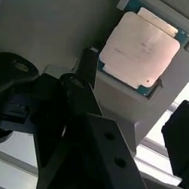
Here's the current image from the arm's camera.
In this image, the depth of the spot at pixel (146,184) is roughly 8.2 cm.
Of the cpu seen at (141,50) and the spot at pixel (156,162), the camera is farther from the spot at pixel (156,162).
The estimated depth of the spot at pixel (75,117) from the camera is 9.5 cm.
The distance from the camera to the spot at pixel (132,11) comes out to 18.6 cm.
